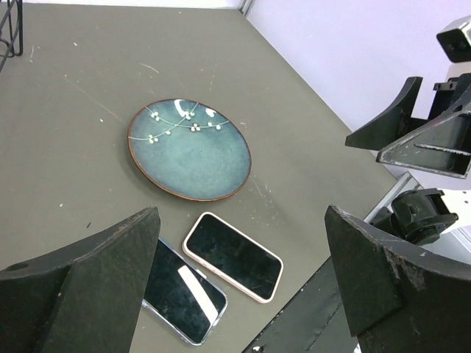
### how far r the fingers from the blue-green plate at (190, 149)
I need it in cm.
The blue-green plate at (190, 149) is located 36.2 centimetres from the end effector's fingertips.

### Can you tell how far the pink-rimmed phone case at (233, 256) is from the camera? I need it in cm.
The photo places the pink-rimmed phone case at (233, 256) at a depth of 41.8 centimetres.

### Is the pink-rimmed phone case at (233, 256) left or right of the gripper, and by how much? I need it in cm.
Compared with the fingertips, the pink-rimmed phone case at (233, 256) sits off to the side by 1.0 centimetres to the left.

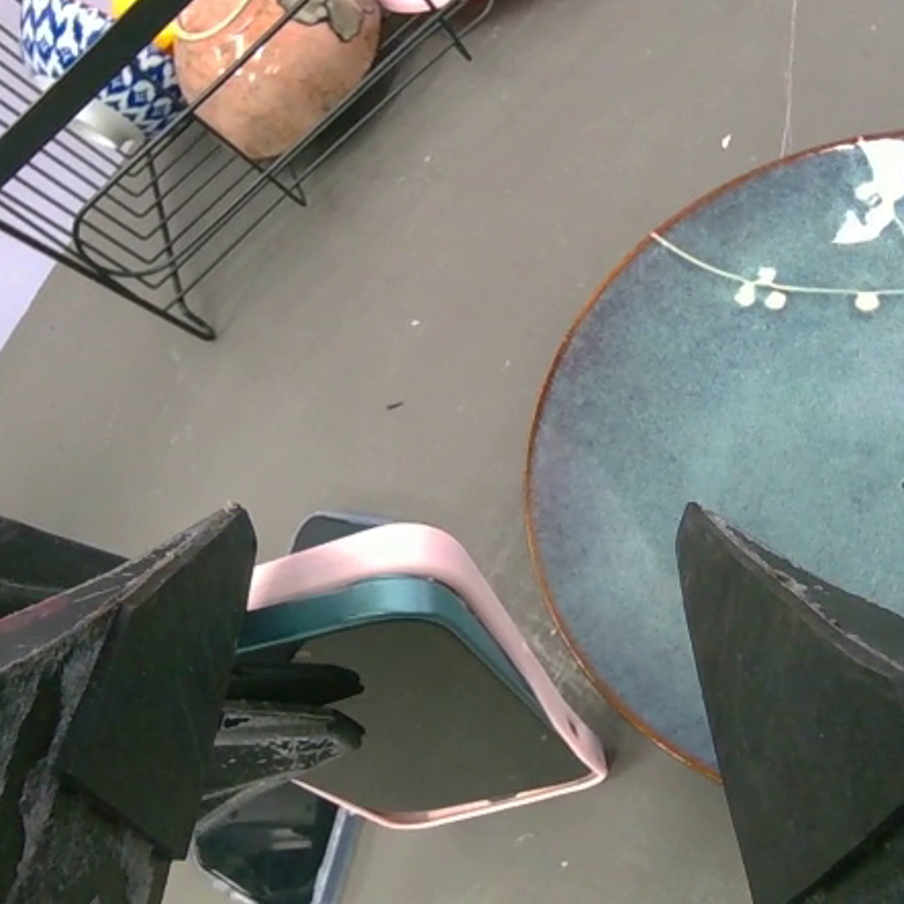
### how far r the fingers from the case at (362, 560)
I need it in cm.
The case at (362, 560) is located 2.0 centimetres from the end effector's fingertips.

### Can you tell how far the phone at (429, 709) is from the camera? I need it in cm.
The photo places the phone at (429, 709) at a depth of 17.3 centimetres.

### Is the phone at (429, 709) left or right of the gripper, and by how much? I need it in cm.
Compared with the fingertips, the phone at (429, 709) sits off to the side by 0.9 centimetres to the left.

